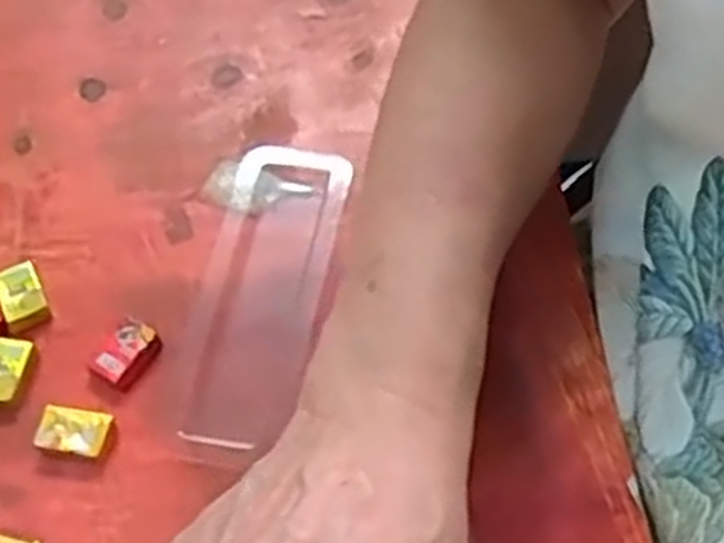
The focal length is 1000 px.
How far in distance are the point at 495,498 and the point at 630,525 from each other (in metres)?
0.046

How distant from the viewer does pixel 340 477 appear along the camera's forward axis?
281 millimetres

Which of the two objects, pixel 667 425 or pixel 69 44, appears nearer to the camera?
pixel 667 425

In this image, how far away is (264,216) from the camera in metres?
0.417

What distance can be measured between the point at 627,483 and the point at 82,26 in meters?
0.331

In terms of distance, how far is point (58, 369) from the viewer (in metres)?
0.385

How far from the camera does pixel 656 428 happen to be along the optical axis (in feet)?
1.088

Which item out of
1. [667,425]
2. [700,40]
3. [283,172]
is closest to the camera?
[700,40]

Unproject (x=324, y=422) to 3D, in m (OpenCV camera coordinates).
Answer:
(-0.011, 0.044, 0.296)

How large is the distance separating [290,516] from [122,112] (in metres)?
0.243

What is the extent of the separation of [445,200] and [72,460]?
0.168 meters

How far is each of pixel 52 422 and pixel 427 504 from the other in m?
0.161

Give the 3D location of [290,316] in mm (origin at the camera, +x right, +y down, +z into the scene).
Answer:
(-27, 17, 387)

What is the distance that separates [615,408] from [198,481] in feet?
0.497

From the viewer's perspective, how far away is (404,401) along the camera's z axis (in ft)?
0.954

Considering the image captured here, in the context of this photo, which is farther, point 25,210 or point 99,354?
point 25,210

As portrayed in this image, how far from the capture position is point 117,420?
37.6 centimetres

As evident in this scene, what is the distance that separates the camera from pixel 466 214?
32.2 cm

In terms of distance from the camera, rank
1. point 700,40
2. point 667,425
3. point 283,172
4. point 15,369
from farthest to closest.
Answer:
point 283,172 > point 15,369 > point 667,425 > point 700,40

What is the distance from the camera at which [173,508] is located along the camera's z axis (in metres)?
0.353

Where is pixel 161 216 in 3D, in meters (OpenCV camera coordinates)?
(-0.084, -0.023, 0.423)

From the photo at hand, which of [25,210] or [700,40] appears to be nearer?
[700,40]

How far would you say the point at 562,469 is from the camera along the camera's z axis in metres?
0.350
